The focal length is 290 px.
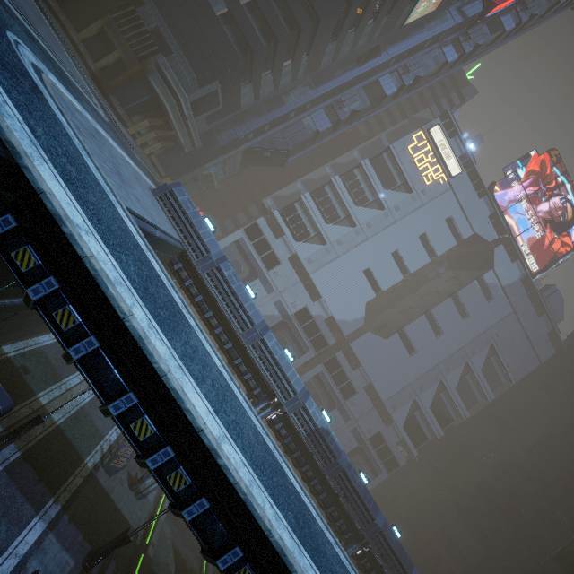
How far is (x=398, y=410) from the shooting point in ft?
166

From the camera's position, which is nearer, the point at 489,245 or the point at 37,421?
the point at 37,421

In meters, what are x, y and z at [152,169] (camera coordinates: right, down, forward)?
(-15.23, -13.39, 32.59)

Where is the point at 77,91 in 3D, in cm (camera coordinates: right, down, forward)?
(-1035, -964, 1419)

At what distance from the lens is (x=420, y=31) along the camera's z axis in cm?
4122

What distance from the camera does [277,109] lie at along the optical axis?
1508 inches

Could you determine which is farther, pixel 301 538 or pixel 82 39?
pixel 82 39

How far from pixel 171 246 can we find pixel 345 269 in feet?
117

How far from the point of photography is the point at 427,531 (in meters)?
46.8

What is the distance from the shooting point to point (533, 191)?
53.6 meters

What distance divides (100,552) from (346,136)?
7126 cm

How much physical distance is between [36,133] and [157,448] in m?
7.07

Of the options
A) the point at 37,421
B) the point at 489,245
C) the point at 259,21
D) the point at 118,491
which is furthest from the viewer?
the point at 489,245

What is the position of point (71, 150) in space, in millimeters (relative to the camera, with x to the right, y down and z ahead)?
(-5769, -3658, 7676)

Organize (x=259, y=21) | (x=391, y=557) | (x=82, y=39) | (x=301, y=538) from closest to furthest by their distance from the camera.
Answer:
(x=301, y=538) < (x=391, y=557) < (x=82, y=39) < (x=259, y=21)

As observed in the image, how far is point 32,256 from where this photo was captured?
5469 mm

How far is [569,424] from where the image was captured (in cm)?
4944

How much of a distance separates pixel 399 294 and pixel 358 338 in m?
30.6

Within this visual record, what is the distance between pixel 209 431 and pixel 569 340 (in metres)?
87.0

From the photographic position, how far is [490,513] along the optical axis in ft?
137

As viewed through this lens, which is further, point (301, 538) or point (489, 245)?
point (489, 245)

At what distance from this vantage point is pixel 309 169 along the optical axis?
61.7m

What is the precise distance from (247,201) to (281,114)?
23.3m
